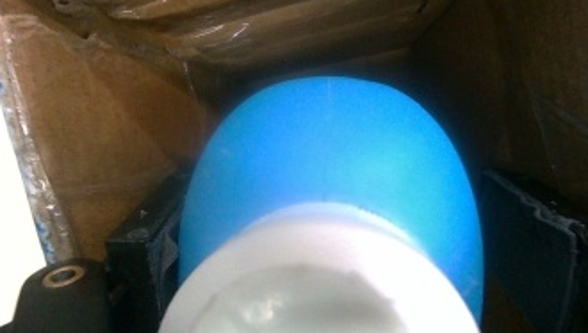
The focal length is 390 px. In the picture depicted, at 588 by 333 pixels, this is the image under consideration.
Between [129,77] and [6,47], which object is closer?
[6,47]

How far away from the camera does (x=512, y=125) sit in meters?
0.093

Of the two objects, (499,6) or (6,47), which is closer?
(6,47)

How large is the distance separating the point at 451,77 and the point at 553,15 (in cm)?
6.5

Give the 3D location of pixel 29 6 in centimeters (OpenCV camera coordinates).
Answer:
(-4.6, -2.8, 6.9)

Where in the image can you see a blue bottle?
(332, 170)

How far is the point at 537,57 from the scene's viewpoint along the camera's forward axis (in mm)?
84

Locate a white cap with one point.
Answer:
(323,303)

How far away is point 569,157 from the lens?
7.0 centimetres

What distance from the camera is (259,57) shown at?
150 mm

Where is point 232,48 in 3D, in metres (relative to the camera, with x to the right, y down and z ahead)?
(-0.021, -0.041, 0.135)

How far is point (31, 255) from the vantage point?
0.268 m

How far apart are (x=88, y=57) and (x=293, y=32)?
7.1 cm

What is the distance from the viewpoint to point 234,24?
116 millimetres

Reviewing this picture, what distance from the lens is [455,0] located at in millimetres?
125

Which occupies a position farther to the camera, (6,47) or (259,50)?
(259,50)

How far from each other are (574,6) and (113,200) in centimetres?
9.3

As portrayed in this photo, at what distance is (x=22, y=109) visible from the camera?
64mm
